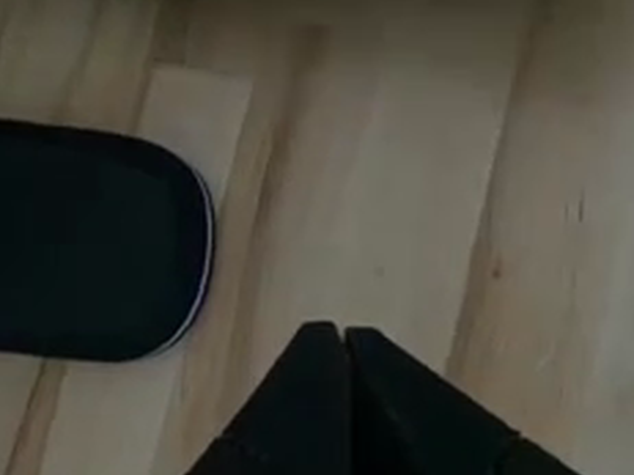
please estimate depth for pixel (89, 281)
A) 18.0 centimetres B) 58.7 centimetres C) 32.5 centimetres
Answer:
C
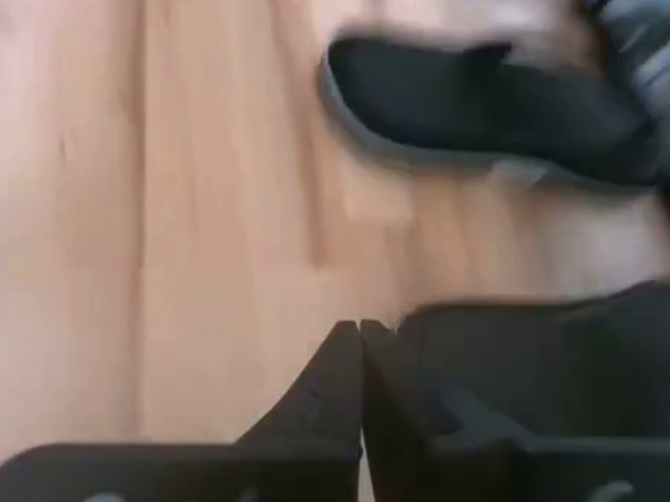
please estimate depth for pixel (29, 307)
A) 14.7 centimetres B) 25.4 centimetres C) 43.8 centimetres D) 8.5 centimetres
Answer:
A
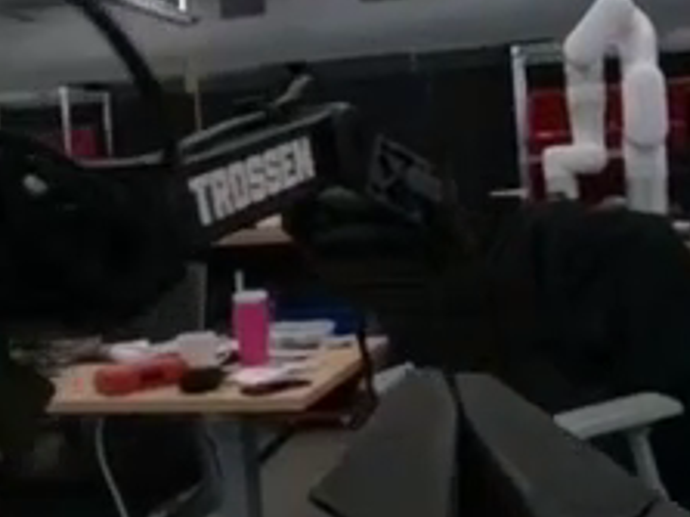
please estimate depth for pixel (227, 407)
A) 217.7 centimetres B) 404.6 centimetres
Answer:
A
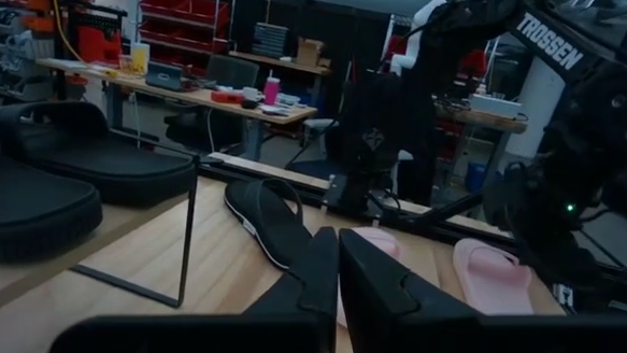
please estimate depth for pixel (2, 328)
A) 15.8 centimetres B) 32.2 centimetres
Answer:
B
